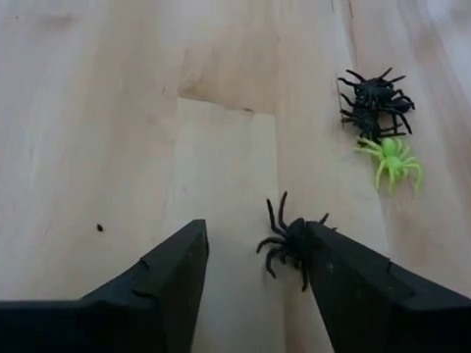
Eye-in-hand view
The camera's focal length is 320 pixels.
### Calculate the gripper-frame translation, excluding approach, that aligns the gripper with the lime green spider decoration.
6.2 cm to the right and 1.9 cm up.

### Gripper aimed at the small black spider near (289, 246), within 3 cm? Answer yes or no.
Yes.

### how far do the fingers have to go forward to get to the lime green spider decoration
3.8 cm.

